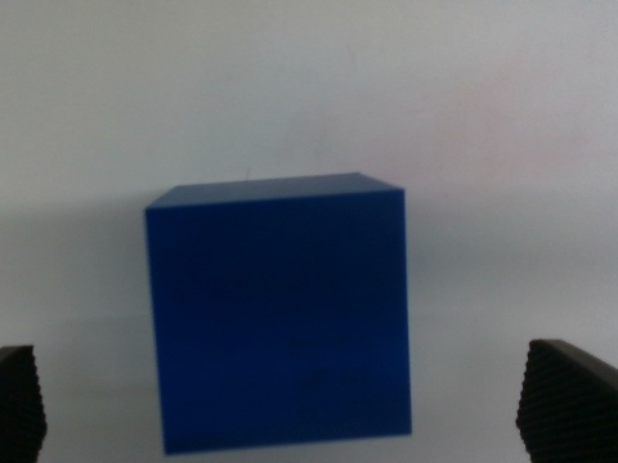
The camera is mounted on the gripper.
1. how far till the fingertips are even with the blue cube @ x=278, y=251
Around 0.009 metres.
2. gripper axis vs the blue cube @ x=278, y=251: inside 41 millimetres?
Yes.
